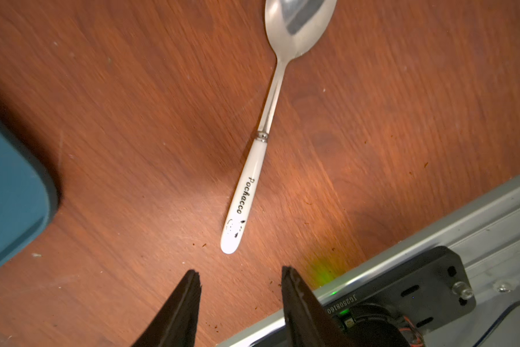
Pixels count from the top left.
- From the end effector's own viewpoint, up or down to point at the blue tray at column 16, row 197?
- Up.
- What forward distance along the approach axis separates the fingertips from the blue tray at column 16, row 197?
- 52 millimetres.
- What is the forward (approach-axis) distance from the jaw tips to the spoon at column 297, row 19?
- 76 millimetres.
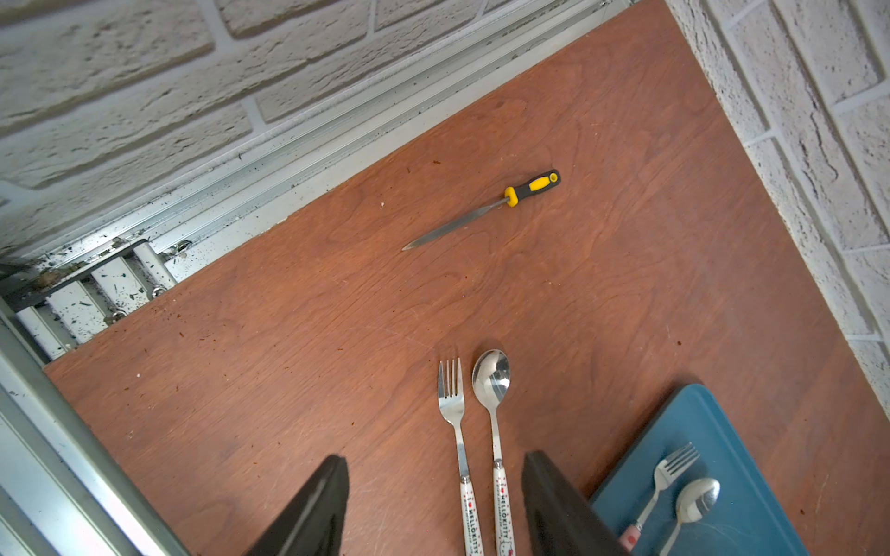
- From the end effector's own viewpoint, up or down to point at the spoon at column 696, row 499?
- Down.
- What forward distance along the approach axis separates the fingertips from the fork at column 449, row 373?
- 153 millimetres.
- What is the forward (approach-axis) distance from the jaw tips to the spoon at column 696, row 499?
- 128 millimetres.
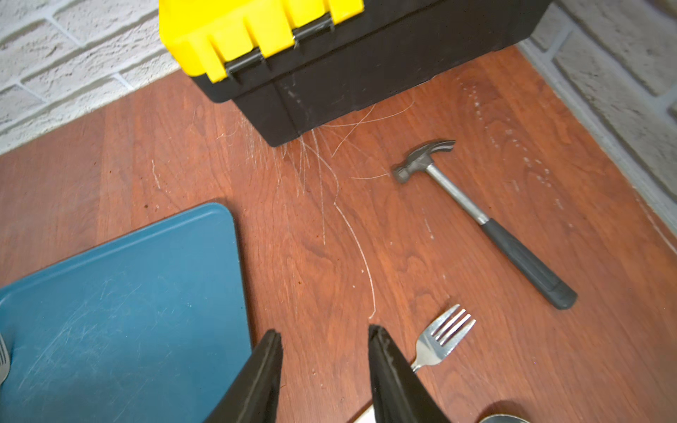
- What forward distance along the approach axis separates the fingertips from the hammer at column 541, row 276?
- 86 millimetres.
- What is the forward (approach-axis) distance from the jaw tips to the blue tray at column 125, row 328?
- 120 millimetres.
